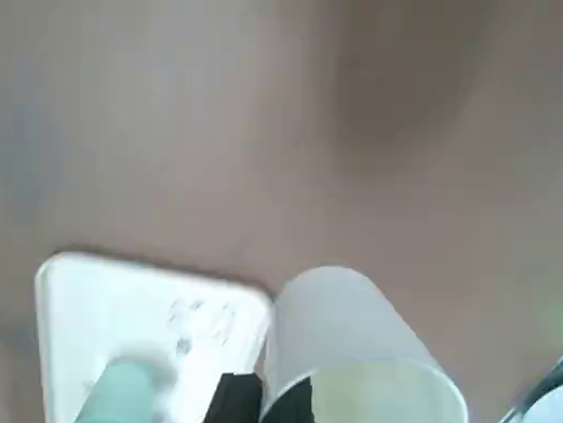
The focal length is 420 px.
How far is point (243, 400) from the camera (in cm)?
12.6
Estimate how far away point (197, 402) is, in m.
0.51
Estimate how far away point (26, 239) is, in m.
0.36
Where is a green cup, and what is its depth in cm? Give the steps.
Position in the image: (115, 417)
Opposite edges: (83, 405), (153, 409)
Apparent span = √((153 - 83)² + (409 - 405)²) = 70 px
True span ≈ 6.8 cm
Depth = focal length · true span / apparent span = 420 · 6.8 / 70 = 40.8 cm
